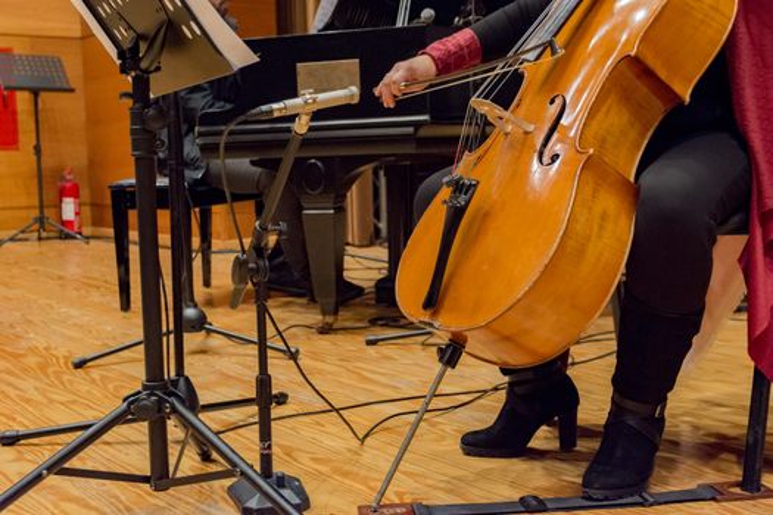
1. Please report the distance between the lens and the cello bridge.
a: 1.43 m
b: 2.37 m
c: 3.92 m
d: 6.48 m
b
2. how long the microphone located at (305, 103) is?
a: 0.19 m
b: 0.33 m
a
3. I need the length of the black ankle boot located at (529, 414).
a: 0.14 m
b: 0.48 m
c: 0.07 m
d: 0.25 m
d
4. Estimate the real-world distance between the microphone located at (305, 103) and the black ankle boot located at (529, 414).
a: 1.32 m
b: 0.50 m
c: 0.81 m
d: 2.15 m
c
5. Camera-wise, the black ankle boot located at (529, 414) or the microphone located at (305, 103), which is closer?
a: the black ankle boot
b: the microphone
b
